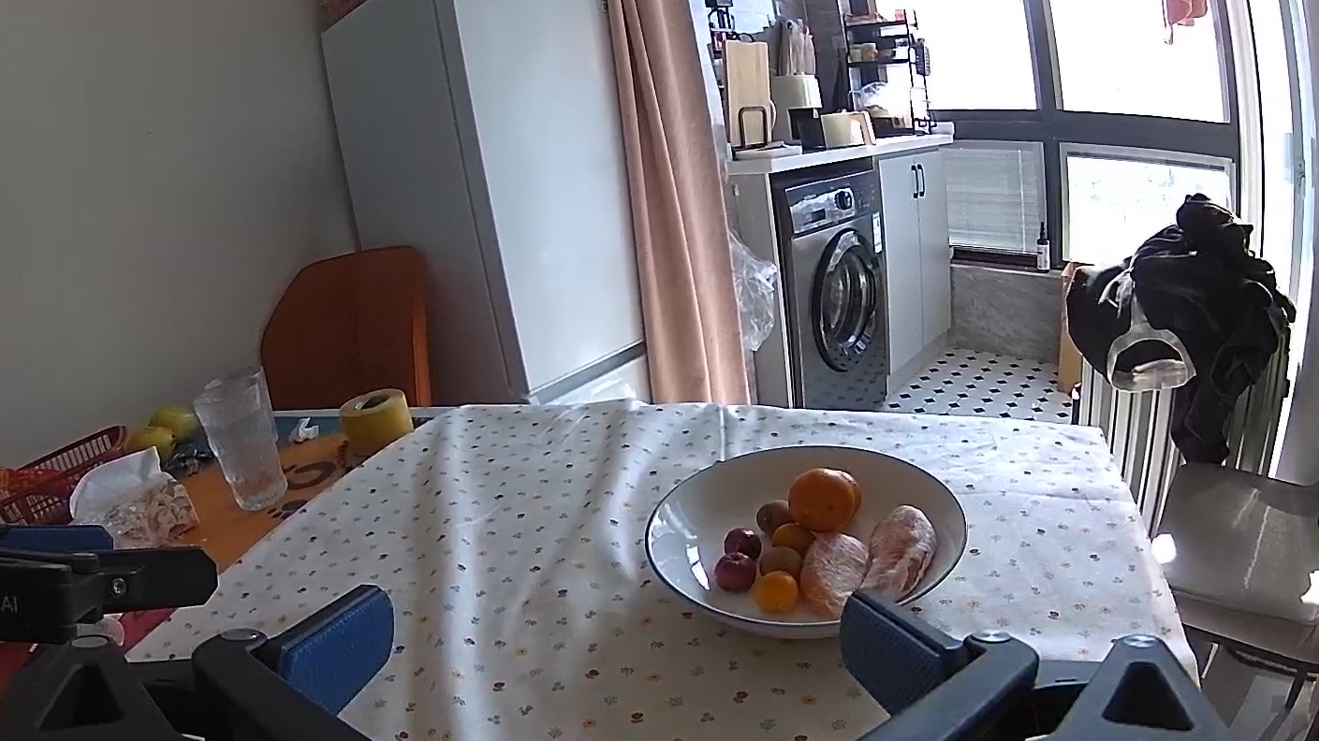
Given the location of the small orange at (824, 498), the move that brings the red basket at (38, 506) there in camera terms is 83.9 cm to the right, 5.4 cm up and 21.1 cm back.
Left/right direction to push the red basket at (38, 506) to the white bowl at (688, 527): right.
